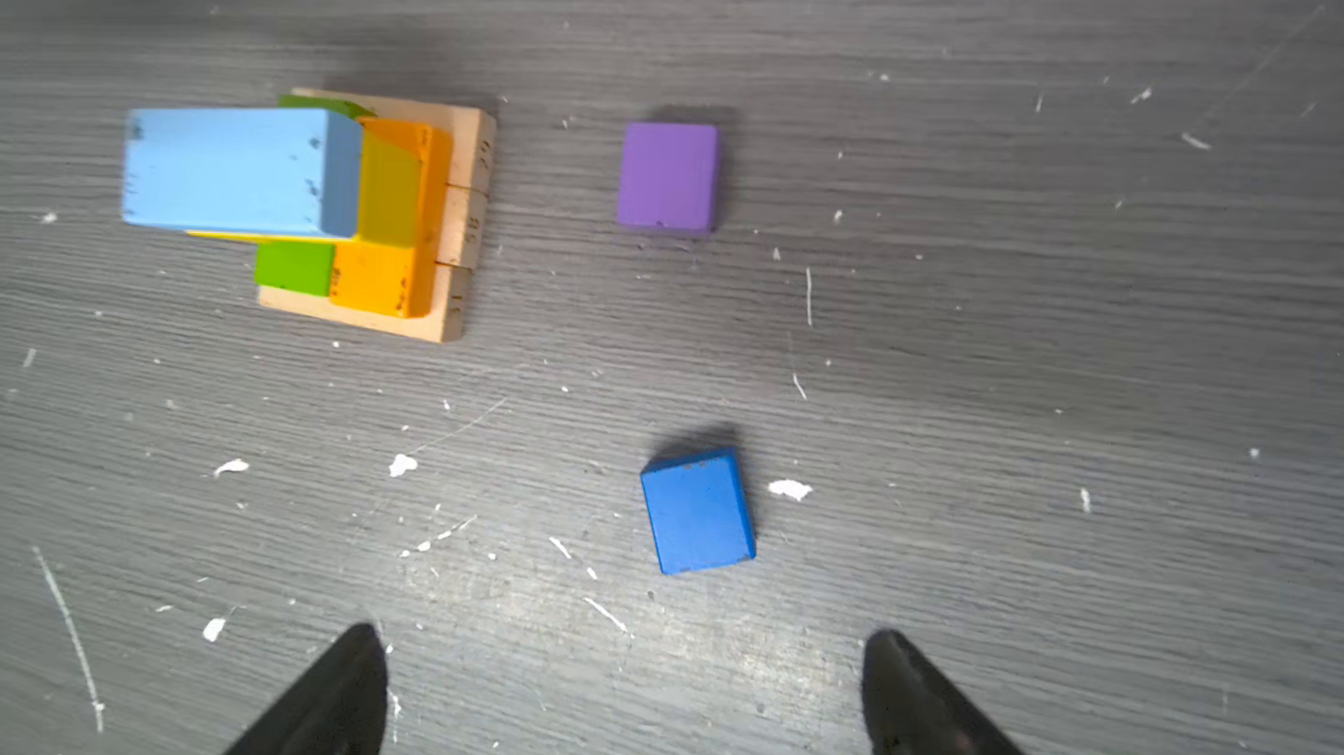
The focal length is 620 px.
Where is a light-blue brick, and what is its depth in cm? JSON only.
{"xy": [259, 172], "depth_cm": 15.4}
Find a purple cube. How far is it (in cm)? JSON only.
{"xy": [671, 153], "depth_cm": 19.1}
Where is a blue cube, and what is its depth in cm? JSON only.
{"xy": [695, 498], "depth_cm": 18.7}
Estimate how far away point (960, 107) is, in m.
0.185
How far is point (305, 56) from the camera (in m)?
0.238
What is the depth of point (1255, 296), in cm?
16.8
